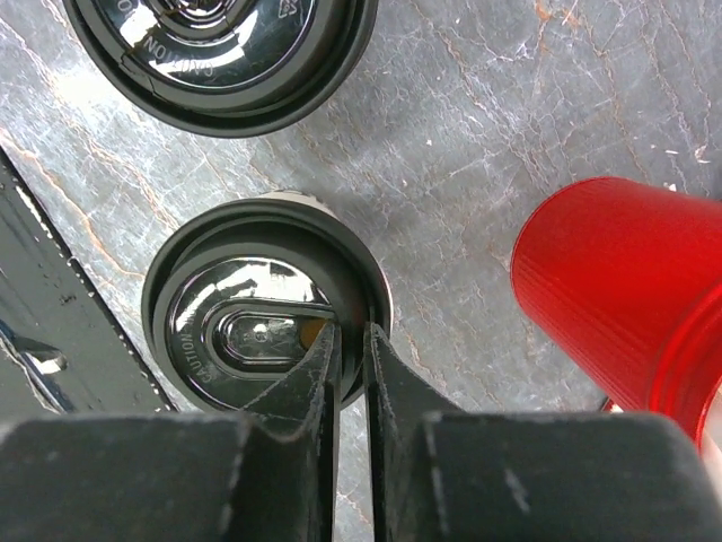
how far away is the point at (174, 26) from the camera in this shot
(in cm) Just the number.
11.8

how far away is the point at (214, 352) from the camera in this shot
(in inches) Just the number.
5.8

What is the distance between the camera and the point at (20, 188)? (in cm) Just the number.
24.4

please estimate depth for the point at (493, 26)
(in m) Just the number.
0.232

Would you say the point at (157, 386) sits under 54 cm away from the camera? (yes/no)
yes

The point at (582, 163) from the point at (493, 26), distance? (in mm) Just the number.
94

